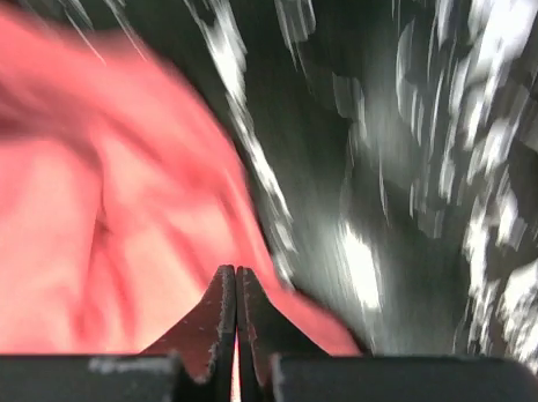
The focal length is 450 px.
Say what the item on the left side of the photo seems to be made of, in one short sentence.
It seems to be made of soft fabric.
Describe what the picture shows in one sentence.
A blurry view over a dark gripper shows a crumpled pinkish-red cloth on the left beside a dark, shiny surface with bright streaked reflections.
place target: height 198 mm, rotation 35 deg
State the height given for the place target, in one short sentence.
The place target's height is 198 mm.
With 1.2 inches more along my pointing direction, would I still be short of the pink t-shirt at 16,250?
yes
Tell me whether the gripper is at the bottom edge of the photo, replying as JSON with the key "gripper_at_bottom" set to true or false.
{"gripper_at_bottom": true}
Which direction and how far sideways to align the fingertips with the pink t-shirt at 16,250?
4.8 inches left, more or less.
